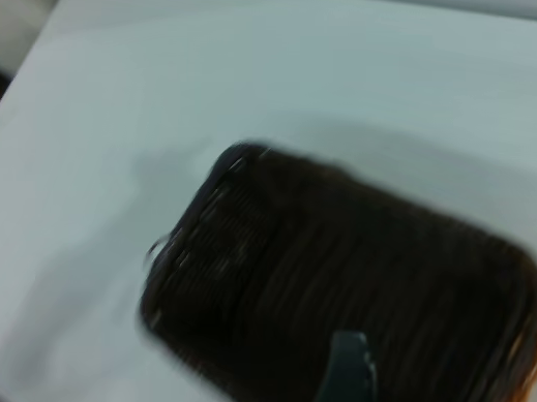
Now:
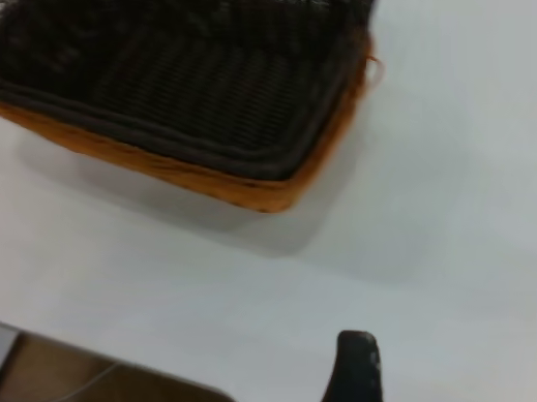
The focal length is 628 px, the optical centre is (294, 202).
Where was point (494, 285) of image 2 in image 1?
out of view
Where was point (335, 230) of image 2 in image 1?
out of view
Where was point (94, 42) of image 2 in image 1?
[262, 236]
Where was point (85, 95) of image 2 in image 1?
[251, 295]
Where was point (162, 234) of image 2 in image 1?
out of view
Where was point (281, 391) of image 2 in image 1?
out of view
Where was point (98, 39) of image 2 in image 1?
[266, 232]
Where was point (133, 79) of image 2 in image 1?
[296, 280]
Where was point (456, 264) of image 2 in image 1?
out of view
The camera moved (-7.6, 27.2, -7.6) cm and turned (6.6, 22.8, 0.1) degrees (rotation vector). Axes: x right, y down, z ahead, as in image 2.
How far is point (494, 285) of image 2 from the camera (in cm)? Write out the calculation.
Match in image 1: out of view, so can't triangulate
Estimated depth: about 53.2 cm
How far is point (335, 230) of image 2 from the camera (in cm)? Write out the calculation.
Match in image 1: out of view, so can't triangulate
Estimated depth: about 56.7 cm
